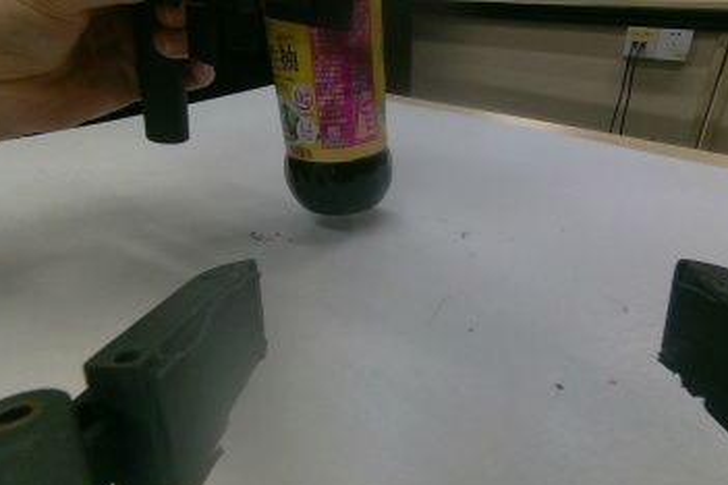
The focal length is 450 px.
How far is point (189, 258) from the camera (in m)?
0.265
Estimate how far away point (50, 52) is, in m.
0.211
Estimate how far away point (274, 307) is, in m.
0.226
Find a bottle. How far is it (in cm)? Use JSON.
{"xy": [324, 32], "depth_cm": 22.2}
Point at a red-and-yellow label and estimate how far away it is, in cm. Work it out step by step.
Pixel: (326, 63)
Endpoints: (276, 90), (385, 76)
Span in pixels = sqrt((385 - 276)**2 + (90 - 76)**2) = 110 px
Actual span ~ 6.0 cm
Distance from the camera = focal length * actual span / span in pixels = 450 * 6.0 / 110 = 24.5 cm
